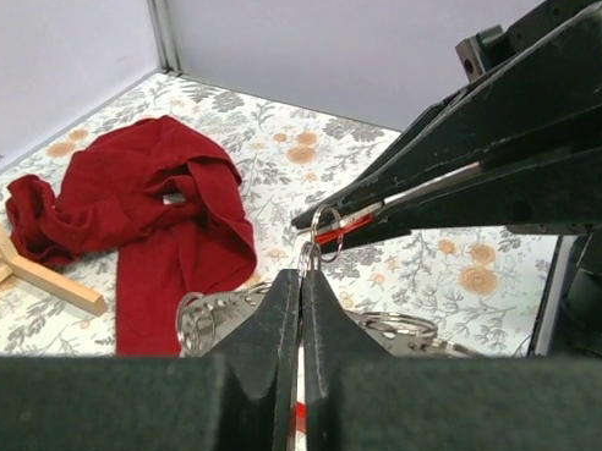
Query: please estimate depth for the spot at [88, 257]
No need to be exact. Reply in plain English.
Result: The spot at [88, 257] has a depth from the camera of 602 mm.
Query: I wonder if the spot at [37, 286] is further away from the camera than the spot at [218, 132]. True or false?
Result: False
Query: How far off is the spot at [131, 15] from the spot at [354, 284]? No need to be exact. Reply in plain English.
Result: A string stretched from the spot at [354, 284] to the spot at [131, 15] would measure 637 mm.
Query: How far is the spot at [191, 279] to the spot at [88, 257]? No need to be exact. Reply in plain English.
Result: Measured in 3D, the distance from the spot at [191, 279] to the spot at [88, 257] is 135 mm.
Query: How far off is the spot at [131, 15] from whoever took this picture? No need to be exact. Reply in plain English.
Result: The z-distance from the camera to the spot at [131, 15] is 888 mm.
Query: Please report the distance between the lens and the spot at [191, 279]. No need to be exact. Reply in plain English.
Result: The spot at [191, 279] is at a depth of 558 mm.
